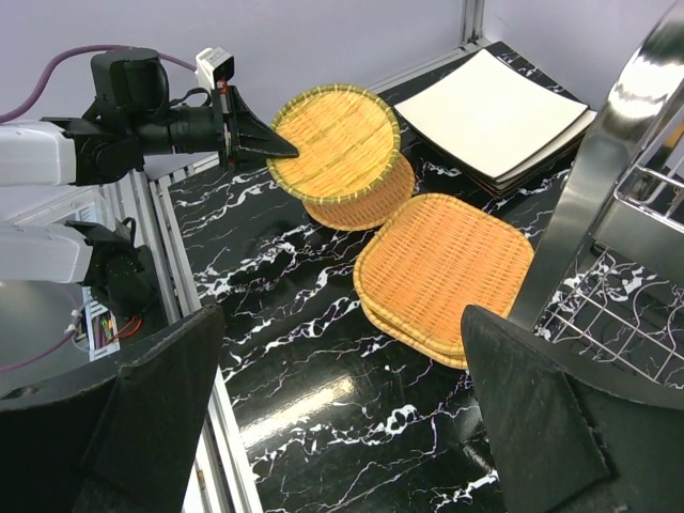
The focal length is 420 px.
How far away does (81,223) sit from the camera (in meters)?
0.531

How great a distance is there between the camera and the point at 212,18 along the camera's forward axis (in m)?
0.660

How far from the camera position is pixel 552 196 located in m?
0.615

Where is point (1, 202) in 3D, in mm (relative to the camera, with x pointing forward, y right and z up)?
(734, -611, 104)

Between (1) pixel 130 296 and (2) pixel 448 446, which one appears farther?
(1) pixel 130 296

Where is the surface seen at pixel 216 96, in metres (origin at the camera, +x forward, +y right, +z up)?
(0.524, -0.164, 0.207)

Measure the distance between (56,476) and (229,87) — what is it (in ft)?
1.786

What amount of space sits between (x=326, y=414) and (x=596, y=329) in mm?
344

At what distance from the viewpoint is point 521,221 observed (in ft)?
1.968

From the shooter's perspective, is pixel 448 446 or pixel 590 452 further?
pixel 448 446

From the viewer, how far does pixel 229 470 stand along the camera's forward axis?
0.484 m

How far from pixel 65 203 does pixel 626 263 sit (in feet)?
3.016

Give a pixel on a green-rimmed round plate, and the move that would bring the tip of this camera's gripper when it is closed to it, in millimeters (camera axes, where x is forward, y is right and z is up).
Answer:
[333,144], offset (424, -15, 178)

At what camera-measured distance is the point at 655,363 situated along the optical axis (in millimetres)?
474

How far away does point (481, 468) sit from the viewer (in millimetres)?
447

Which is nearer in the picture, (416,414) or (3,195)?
(416,414)

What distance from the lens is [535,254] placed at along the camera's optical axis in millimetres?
243

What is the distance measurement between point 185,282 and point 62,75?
372 millimetres
